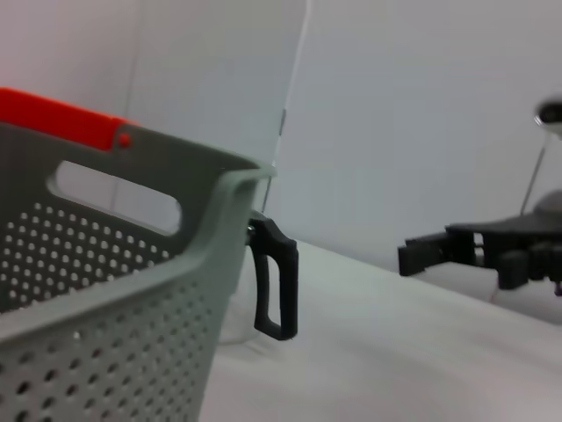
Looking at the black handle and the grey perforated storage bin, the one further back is the black handle.
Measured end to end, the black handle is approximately 4.3 inches.
